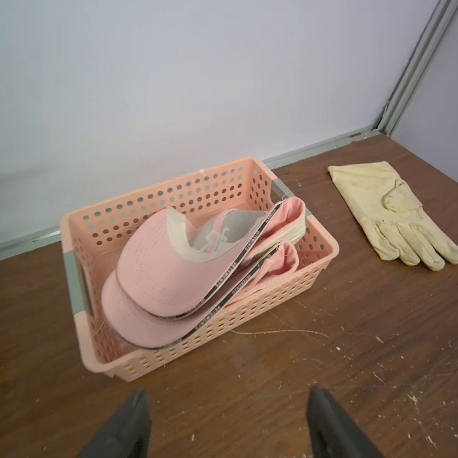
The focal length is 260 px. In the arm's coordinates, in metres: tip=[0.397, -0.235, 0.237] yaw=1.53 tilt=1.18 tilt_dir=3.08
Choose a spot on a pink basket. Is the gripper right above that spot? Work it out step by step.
Pink basket: pixel (202, 190)
Where the gripper would land: (213, 451)
Offset right in the image ≈ -0.027 m
Offset up in the image ≈ 0.305 m
Image right, in the arm's axes = (cos(yaw), sin(yaw)) = (cos(1.53), sin(1.53)) = (0.041, 0.999)
Image up, in the arm's axes = (-sin(yaw), cos(yaw)) = (-0.999, 0.041)
Move = offset right × image right + offset up × image up = -0.027 × (0.041, 0.999) + 0.305 × (-0.999, 0.041) = (-0.306, -0.014) m
Target = tip + move = (0.397, -0.235) + (-0.306, -0.014) = (0.091, -0.249) m
Distance to move = √((-0.306)² + (-0.014)²) = 0.306 m
Lined up (within 0.02 m)? 0.306 ≥ 0.02, so no
